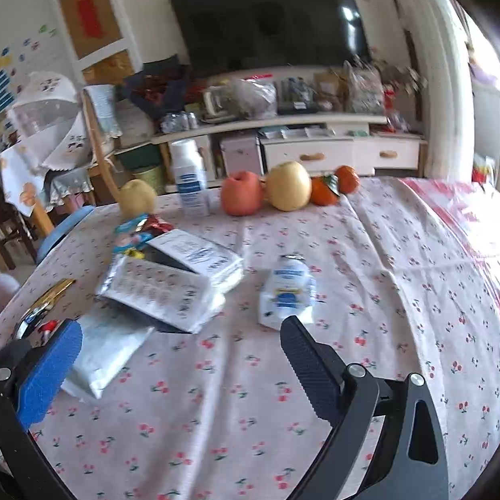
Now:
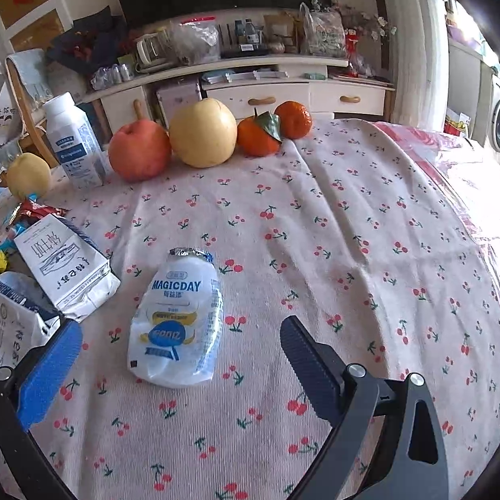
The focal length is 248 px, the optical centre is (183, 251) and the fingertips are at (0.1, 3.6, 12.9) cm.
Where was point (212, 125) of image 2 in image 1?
[296, 181]
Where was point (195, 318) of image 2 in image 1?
[301, 291]
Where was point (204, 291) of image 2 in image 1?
[305, 276]
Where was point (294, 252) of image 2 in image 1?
[350, 262]
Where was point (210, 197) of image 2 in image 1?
[295, 230]
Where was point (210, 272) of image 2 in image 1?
[306, 268]
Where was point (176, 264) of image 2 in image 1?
[287, 262]
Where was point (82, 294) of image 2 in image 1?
[224, 277]
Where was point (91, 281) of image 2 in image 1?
[230, 271]
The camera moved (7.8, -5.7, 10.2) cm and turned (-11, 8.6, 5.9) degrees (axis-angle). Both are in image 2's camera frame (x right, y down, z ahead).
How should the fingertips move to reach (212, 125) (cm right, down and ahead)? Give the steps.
In image 1: (296, 181)
Lens distortion: too large to triangulate
Estimated depth ≈ 23.1 cm
Right of the camera ≈ 3.1 cm
Down from the camera ≈ -13.1 cm
From the fingertips = (right, down, depth) - fingertips = (3.1, -13.1, 23.1) - (0.1, 3.6, 12.9) = (3.0, -16.7, 10.2) cm
Would closing now pinch that exact spot? no
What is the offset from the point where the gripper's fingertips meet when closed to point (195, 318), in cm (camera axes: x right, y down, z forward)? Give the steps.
In image 1: (301, 291)
Lens distortion: significant, but it mostly cancels in the depth
Corrected for the turn = (301, 291) rotated by (11, -8.6, -5.9) degrees = (258, 232)
Shift in y = 232 - 318 = -86 px
Pixels from centre = 232 - 251 = -19 px
Depth = (focal length * move down - pixels from centre * move ahead) / shift = (248 * (-5.7) - (-19) * 10.2) / (-86) = (-1413.6 - (-193.8)) / (-86) = -1219.8 / (-86) = 14.2 cm
Right of the camera = (x - centre x) * depth / focal length = (195 - 183) * 14.2 / 248 = 0.7 cm
Down from the camera = (y - centre y) * depth / focal length = (318 - 251) * 14.2 / 248 = 3.8 cm
From the fingertips = (right, down, depth) - fingertips = (0.7, 3.8, 14.2) - (0.1, 3.6, 12.9) = (0.6, 0.2, 1.3) cm
Would closing now pinch that exact spot? maybe
